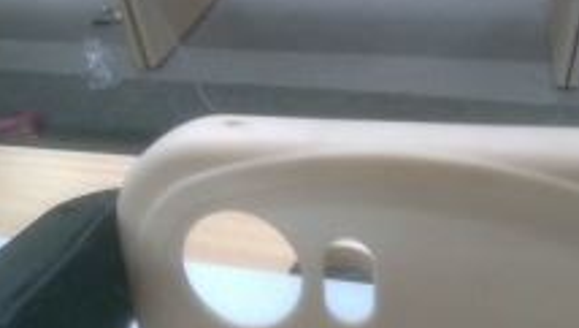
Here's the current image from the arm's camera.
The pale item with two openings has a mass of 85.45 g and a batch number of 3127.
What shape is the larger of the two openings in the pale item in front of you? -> The larger opening is round.
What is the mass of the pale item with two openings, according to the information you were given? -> Its mass is 85.45 g.
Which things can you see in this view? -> I can see a cream phone case with two openings, a dark object at the left, a light wooden surface, a grey floor, wood-coloured panels, a clear crumpled item and something reddish at the left edge.
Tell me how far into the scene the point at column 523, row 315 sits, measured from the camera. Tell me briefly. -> Depth: 6.5 cm.
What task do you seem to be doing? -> Handling a phone case
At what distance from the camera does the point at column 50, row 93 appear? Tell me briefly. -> Maybe 175.6 cm.
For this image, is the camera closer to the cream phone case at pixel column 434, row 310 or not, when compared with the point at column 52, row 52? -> Yes.
